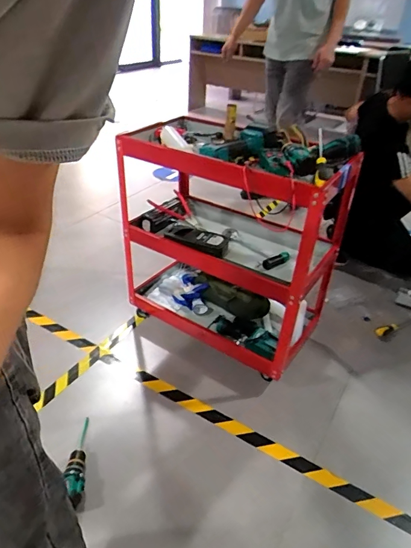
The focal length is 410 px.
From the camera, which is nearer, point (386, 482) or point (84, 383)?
point (386, 482)

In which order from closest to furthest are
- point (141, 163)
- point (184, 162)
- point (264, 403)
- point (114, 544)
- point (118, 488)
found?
point (114, 544) → point (118, 488) → point (184, 162) → point (264, 403) → point (141, 163)

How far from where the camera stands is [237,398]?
1321mm

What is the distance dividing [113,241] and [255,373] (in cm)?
85.6

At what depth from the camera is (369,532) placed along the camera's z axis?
3.269 feet

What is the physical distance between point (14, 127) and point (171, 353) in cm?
129.2

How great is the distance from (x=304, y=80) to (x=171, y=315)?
135.7 centimetres

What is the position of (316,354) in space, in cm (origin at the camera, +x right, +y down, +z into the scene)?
(38.1, 27.6, 139.0)

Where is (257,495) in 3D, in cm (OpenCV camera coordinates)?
(13.5, 57.9, 106.0)

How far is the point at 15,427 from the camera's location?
42.5 cm

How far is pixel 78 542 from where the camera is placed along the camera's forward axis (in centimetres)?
66.6

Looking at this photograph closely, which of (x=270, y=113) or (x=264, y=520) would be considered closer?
(x=264, y=520)

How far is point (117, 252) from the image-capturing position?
1750mm

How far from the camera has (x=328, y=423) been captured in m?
1.263

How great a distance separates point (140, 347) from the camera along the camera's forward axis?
149.9 centimetres

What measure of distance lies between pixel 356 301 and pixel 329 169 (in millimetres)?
665

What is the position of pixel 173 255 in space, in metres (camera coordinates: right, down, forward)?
(-0.105, -0.063, 1.341)

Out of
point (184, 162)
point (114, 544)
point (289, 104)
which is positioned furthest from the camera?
point (289, 104)

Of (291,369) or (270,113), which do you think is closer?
(291,369)

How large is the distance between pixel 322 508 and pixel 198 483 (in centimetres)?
32.2

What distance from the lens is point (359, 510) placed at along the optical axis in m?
1.021

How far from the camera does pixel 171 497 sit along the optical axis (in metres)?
1.034

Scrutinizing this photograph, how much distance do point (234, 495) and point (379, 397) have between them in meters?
0.551
